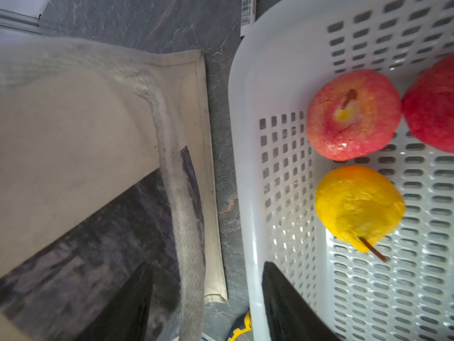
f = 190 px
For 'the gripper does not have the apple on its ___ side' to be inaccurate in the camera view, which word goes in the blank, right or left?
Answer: Right
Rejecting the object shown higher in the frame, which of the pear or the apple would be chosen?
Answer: The pear
